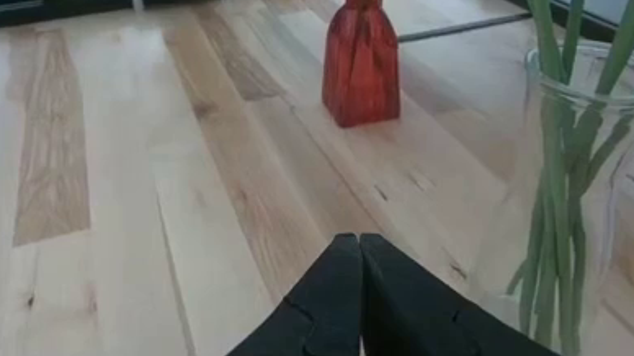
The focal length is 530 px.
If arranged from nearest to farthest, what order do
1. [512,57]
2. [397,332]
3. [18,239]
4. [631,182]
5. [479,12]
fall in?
[397,332], [18,239], [631,182], [512,57], [479,12]

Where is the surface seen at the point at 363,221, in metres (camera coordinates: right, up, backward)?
(0.029, -0.026, -0.330)

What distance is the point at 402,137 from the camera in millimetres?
403

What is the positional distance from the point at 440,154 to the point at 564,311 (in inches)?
6.91

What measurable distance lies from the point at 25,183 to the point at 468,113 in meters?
0.336

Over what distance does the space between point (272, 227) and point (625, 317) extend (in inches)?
7.67

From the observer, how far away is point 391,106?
417 millimetres

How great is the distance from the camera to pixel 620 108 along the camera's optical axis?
0.547ft

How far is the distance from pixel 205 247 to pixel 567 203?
19.9 centimetres

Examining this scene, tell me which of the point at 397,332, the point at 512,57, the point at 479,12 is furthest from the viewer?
the point at 479,12

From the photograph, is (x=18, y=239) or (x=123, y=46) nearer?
(x=18, y=239)

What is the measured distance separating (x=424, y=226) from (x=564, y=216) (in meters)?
0.127

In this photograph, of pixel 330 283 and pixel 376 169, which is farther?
pixel 376 169

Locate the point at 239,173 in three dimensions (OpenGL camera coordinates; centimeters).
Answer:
(-5.4, 0.3, -37.1)

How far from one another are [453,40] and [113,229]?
1.270 feet

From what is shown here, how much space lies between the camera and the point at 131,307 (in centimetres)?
27.9

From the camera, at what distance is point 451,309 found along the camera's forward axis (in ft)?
0.239

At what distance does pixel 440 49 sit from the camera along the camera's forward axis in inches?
20.68

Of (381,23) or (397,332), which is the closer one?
(397,332)

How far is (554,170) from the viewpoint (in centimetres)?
19.4

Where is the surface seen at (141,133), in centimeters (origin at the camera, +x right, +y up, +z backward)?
(-13.8, 3.6, -41.4)

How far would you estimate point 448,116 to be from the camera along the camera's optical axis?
1.398 feet

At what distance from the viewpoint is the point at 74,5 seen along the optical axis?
0.622 m
